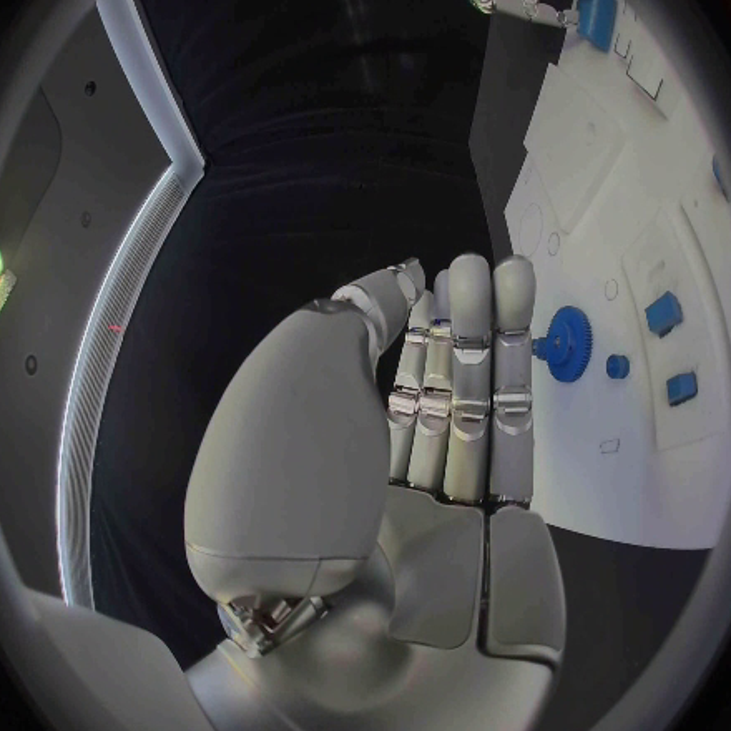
Of the gear seen at (564, 341) and point (193, 188), the camera is farther from point (193, 188).
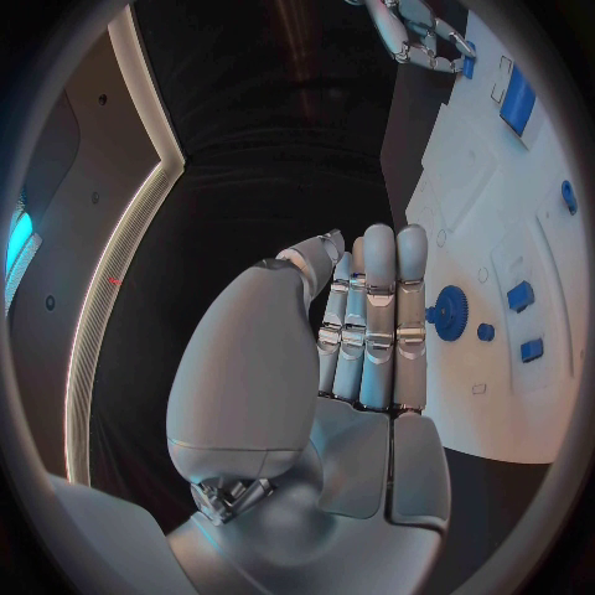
Of point (376, 169) and point (444, 378), the camera is farther from point (376, 169).
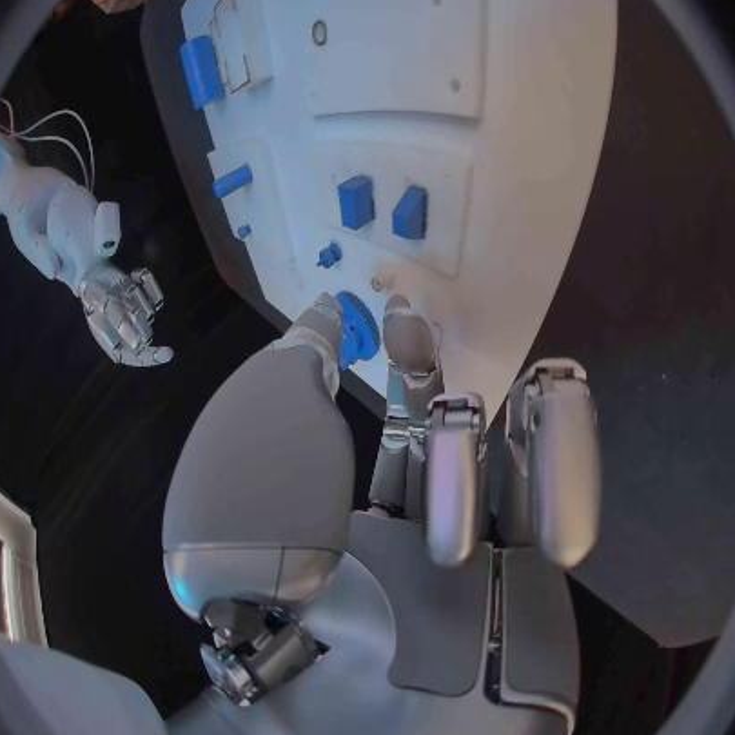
Of point (205, 376) and the disc seen at (356, 325), the camera is farther from point (205, 376).
